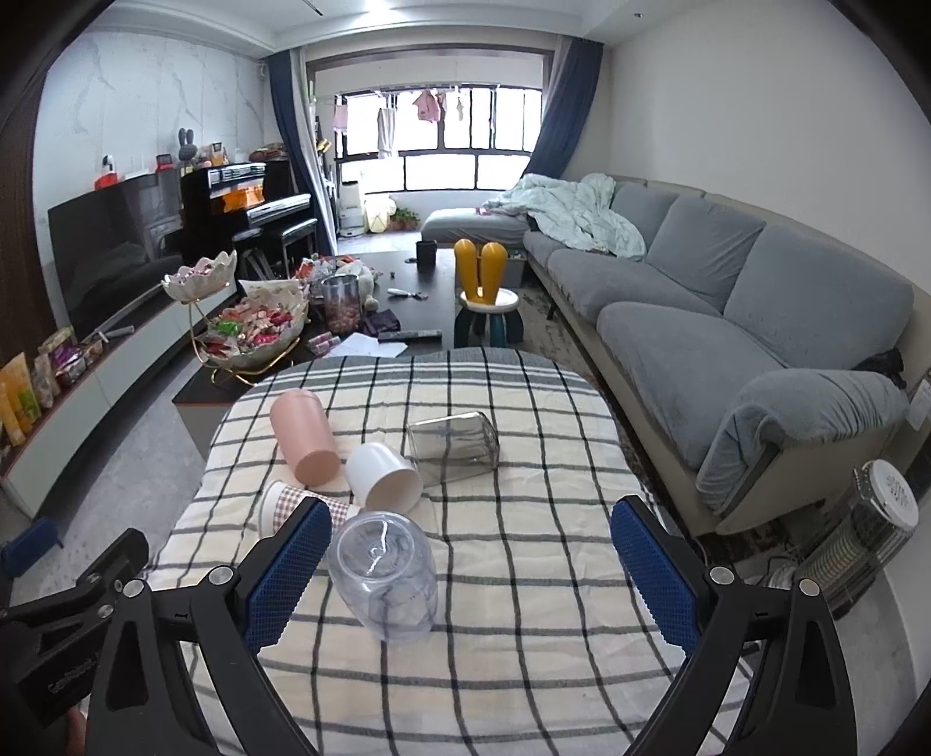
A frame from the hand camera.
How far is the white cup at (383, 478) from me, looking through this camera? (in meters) About 0.324 meters
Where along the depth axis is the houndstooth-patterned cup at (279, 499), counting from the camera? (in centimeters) About 29.0 centimeters
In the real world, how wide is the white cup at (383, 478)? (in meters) About 0.086 meters
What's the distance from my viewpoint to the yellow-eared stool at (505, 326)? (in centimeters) About 162.6 centimeters
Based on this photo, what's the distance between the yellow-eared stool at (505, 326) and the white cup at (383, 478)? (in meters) About 1.388 meters
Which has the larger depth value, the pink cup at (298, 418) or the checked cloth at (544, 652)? The pink cup
